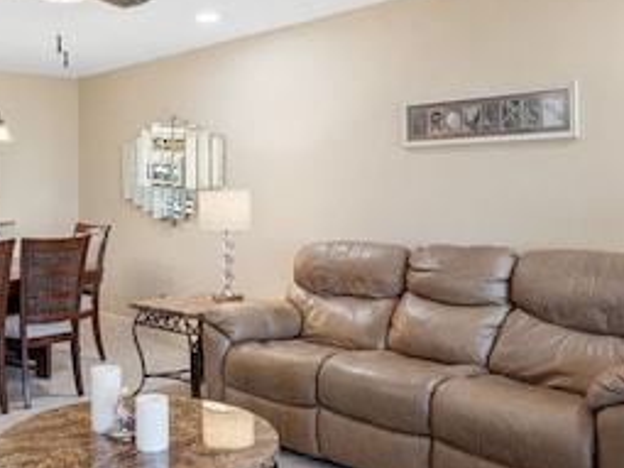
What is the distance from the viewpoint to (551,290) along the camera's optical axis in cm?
342

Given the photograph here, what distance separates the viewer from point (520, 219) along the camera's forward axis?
12.8ft

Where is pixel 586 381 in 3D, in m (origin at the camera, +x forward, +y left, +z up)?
(3.15, -1.08, -0.58)

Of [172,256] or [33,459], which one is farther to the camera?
[172,256]

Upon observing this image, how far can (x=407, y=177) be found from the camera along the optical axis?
4.31 metres

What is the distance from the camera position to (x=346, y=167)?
4586mm

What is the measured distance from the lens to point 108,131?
6.34 metres

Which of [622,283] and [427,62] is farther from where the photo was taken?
[427,62]

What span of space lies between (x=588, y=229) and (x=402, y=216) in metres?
1.03

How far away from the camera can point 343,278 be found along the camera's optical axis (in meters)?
4.05

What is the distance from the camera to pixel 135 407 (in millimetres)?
2286

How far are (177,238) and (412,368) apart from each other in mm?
2974

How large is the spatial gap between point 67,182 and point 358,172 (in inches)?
133

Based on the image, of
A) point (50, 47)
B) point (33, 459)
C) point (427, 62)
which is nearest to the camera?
point (33, 459)

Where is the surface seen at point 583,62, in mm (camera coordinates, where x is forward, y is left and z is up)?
(3642, -1272, 835)

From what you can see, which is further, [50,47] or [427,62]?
[50,47]

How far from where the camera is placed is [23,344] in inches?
165

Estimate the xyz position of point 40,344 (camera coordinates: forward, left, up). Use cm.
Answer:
(441, 176, -71)

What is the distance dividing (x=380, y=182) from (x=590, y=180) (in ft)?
3.91

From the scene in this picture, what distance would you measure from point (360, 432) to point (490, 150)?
65.8 inches

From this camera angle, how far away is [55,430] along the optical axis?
2342 mm

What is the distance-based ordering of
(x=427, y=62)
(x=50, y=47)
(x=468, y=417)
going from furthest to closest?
(x=50, y=47) > (x=427, y=62) > (x=468, y=417)

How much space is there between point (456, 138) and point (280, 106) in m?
1.38
